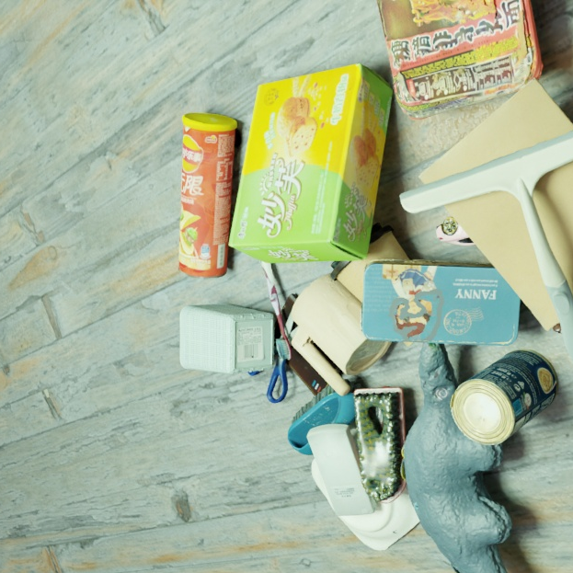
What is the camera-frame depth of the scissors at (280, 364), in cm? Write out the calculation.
Edges: (288, 308), (272, 403)
Physical size parallel to the image plane ≈ 13.2 cm
Size in the image = √((288 − 272)² + (403 − 308)²) = 96 px
Focal length ≈ 840 px
Distance from the camera = focal length × physical size / size in the image = 840 × 13.2 / 96 = 115.5 cm
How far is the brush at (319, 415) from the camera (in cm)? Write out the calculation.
Edges: (289, 443), (353, 395)
Physical size parallel to the image plane ≈ 10.6 cm
Size in the image = √((353 − 289)² + (443 − 395)²) = 80 px
Distance from the camera = focal length × physical size / size in the image = 840 × 10.6 / 80 = 111.3 cm
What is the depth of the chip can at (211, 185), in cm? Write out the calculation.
Edges: (210, 113), (204, 277)
Physical size parallel to the image plane ≈ 22.3 cm
Size in the image = √((210 − 204)² + (277 − 113)²) = 164 px
Distance from the camera = focal length × physical size / size in the image = 840 × 22.3 / 164 = 114.2 cm
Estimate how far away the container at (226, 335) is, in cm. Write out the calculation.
Edges: (179, 339), (274, 339)
Physical size parallel to the image plane ≈ 13.1 cm
Size in the image = 274 − 179 = 95 px
Distance from the camera = focal length × physical size / size in the image = 840 × 13.1 / 95 = 115.8 cm
